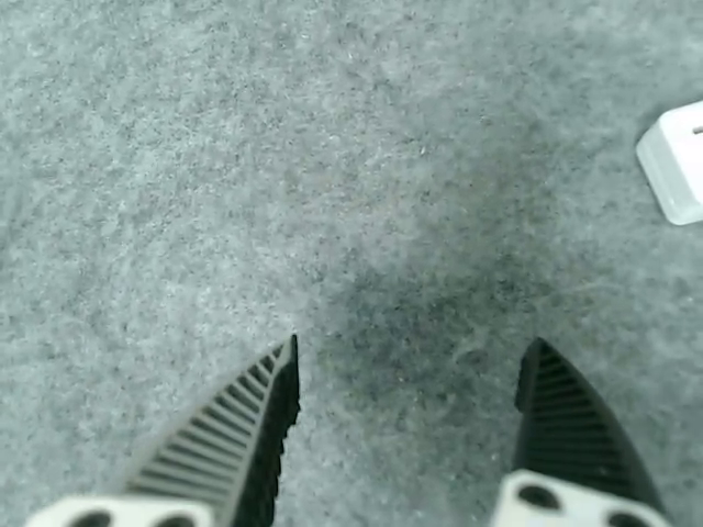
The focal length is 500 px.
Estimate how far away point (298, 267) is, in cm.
14.0
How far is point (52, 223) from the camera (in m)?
0.152
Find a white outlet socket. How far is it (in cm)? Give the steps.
Location: (676, 165)
Opposite edges: (669, 110), (669, 221)
Apparent size = 221 - 110 = 111 px
Actual size ≈ 2.7 cm
Depth = focal length × actual size / apparent size = 500 × 2.7 / 111 = 12.2 cm
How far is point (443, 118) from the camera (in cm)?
13.9
